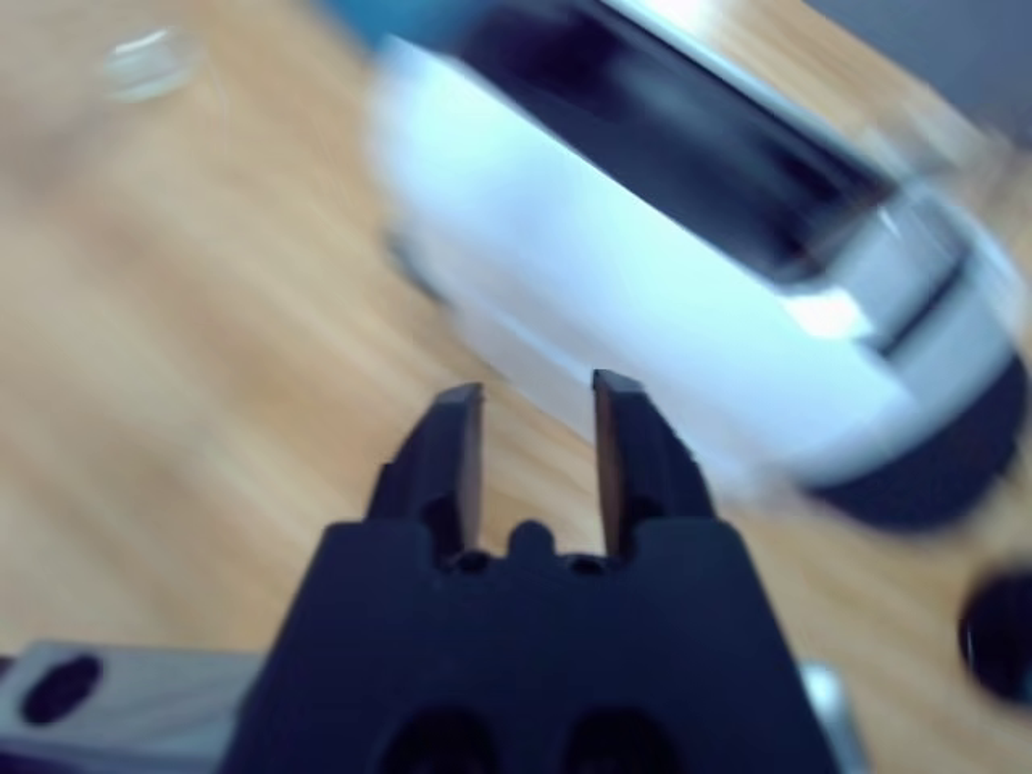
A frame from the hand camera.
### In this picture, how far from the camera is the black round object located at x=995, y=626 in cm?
31.7

